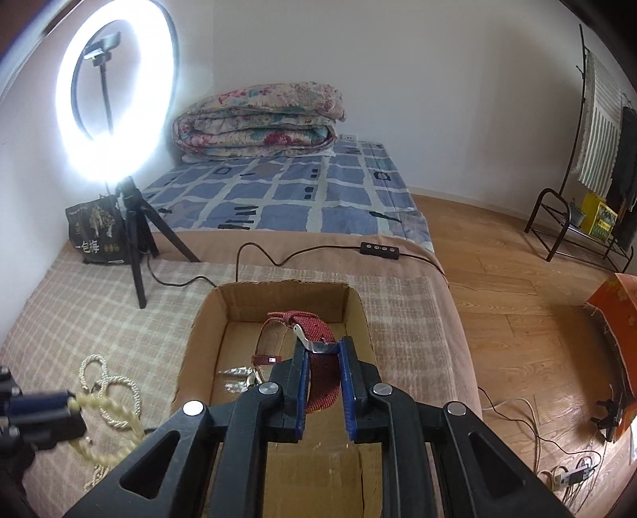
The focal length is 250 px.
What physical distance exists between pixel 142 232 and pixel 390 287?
1.440 ft

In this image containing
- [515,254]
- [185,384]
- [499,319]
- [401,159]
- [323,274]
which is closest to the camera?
[185,384]

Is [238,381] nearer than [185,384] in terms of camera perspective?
No

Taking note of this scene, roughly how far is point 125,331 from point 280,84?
98.0 cm

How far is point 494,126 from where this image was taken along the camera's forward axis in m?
1.024

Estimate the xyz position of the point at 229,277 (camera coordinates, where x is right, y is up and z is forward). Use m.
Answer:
(-0.143, -0.002, 0.369)

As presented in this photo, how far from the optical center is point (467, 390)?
0.243m

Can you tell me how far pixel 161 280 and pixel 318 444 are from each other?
35.3 cm

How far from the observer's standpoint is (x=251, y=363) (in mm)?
260

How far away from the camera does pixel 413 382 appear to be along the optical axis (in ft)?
0.800

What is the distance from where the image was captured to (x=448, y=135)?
1154mm

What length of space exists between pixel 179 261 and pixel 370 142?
1229 millimetres

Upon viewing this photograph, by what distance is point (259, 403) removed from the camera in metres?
0.070

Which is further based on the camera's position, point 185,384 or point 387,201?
point 387,201

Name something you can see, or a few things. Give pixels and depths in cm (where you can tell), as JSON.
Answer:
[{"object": "red-strapped watch", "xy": [314, 330], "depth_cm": 11.7}, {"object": "lit ring light", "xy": [116, 95]}]

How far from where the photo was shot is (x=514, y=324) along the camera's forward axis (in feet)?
2.292

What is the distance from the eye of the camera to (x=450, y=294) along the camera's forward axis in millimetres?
375

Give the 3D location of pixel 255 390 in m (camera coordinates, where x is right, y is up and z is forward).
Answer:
(-0.022, -0.039, 0.076)
